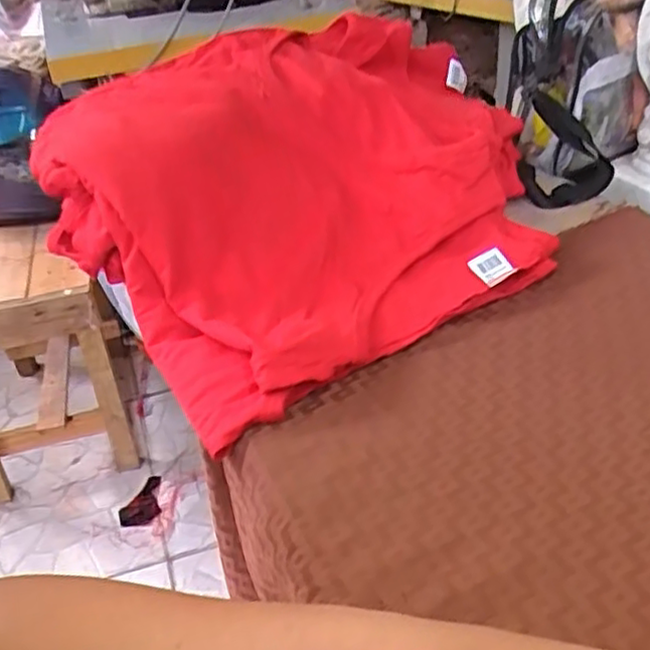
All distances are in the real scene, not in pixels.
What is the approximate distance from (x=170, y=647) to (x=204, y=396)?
0.274 meters

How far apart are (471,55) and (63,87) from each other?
92.1 centimetres

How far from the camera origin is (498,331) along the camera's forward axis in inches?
22.48

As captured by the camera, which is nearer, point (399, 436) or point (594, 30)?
point (399, 436)

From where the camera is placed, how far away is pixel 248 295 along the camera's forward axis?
578 mm

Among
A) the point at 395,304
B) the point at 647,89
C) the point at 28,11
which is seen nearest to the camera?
the point at 395,304

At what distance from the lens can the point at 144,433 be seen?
1.441 meters

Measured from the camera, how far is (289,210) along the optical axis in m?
0.631

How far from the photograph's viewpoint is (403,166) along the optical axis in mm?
663

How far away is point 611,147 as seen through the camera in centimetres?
81.4

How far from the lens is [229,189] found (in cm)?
62.1

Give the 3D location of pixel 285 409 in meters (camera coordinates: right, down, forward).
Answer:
(-0.029, 0.061, 0.494)

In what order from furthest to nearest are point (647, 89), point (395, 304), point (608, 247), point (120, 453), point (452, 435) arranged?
point (120, 453), point (647, 89), point (608, 247), point (395, 304), point (452, 435)

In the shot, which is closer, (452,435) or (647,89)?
(452,435)

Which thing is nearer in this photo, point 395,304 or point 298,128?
point 395,304

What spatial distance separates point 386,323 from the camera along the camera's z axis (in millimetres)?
564

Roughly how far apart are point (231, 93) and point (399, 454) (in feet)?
1.338

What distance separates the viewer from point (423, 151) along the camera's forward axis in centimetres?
67.0

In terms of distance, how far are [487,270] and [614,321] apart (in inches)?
4.30

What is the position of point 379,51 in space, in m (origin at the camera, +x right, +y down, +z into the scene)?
(0.063, -0.316, 0.781)

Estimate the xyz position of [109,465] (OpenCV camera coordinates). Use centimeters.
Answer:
(-42.9, 27.9, 135.0)

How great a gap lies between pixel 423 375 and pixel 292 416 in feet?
0.361

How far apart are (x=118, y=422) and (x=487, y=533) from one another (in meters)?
1.029
